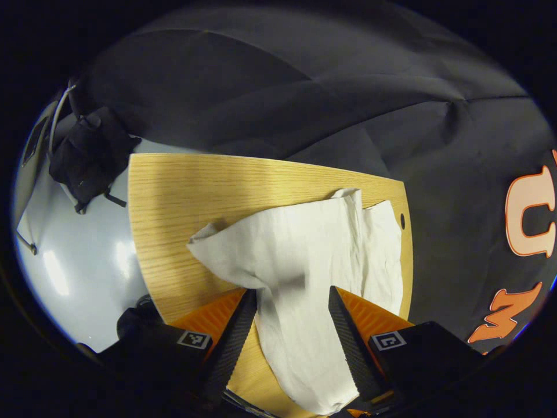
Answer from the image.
Prompt: How far away from the viewer does the trousers @ 304,256 sit (mm)? Just the number.
Response: 166

Prompt: What depth would a depth sensor at the camera report for the surface at 373,118 (mm)? Just the number.
Response: 456

Prompt: How much distance separates the camera from the surface at 224,326 (mm)? Just the number.
Response: 78

Prompt: From the camera, how far is the surface at 278,74 (mm)? Just the number.
Response: 329

Prompt: Could you check which is nearer to the camera, the surface at 368,257 or the surface at 277,225?
Response: surface at 277,225

Prompt: Tell me if the surface at 383,197 is beyond 550 millimetres from the camera. Reply YES or NO.
Response: NO

Prompt: Give me the depth of the surface at 438,160. (in mm) Just the number.
Response: 445

